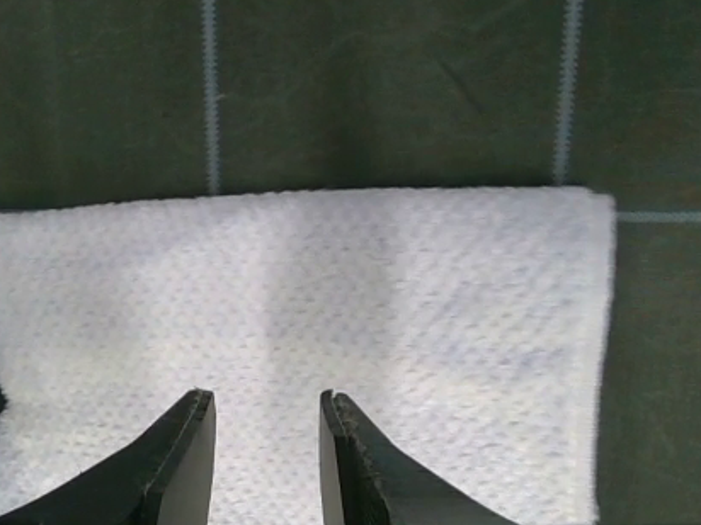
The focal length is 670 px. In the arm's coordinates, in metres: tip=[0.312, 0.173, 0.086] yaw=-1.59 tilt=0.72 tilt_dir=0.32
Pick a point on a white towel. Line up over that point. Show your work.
White towel: pixel (450, 306)
Spot straight below the gripper: (318, 355)
Error right in the image ≈ 0.038 m
Error up in the image ≈ 0.018 m
Image right, in the arm's axes = (cos(yaw), sin(yaw)) = (cos(-1.59), sin(-1.59)) = (-0.019, -1.000)
Image up, in the arm's axes = (-sin(yaw), cos(yaw)) = (1.000, -0.019)
Move = error right · image right + error up · image up = 0.038 · (-0.019, -1.000) + 0.018 · (1.000, -0.019) = (0.017, -0.038) m
New position = tip + move = (0.312, 0.173) + (0.017, -0.038) = (0.329, 0.135) m
Length of the move = √(0.017² + (-0.038)²) = 0.042 m
Already lined up (within 0.02 m)? 0.042 ≥ 0.02, so no
